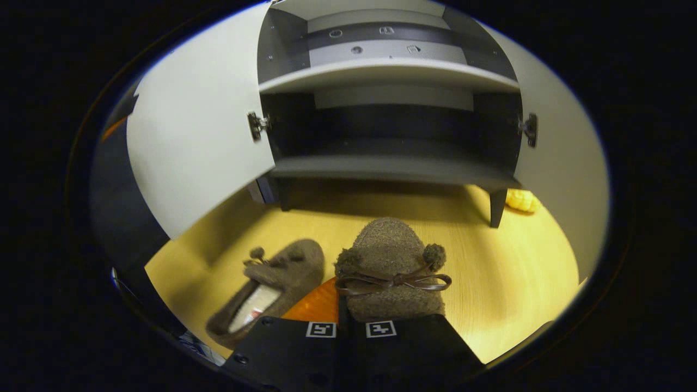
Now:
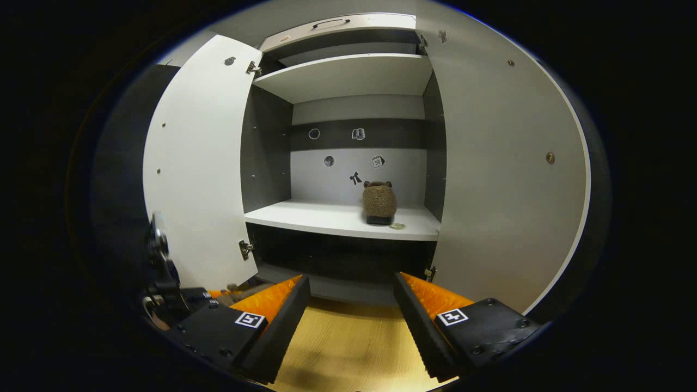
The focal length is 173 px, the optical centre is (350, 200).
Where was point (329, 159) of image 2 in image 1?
[356, 48]
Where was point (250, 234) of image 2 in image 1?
[265, 111]
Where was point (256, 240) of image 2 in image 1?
[273, 121]
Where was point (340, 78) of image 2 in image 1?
out of view
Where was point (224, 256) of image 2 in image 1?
[223, 132]
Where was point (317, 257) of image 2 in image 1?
[356, 146]
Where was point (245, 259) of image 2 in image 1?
[255, 140]
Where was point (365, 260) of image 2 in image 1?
[419, 146]
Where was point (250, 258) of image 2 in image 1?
[263, 141]
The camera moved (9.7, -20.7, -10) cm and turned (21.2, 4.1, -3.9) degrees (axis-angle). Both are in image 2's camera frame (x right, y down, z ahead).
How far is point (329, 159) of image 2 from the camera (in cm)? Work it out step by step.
In image 1: (356, 48)
Lens distortion: too large to triangulate
Depth by eye: about 59.6 cm
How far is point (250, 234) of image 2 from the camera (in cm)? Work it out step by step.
In image 1: (265, 111)
Lens distortion: too large to triangulate
Depth by eye: about 41.4 cm
